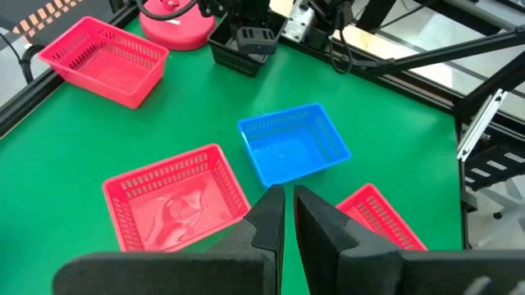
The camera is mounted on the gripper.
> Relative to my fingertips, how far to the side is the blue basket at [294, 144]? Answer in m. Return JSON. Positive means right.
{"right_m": 0.040}
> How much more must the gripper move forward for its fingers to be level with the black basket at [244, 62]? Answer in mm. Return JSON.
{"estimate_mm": 415}
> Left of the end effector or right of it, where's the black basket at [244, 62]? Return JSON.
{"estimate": "left"}
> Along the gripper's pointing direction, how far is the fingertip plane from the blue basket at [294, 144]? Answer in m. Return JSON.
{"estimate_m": 0.346}
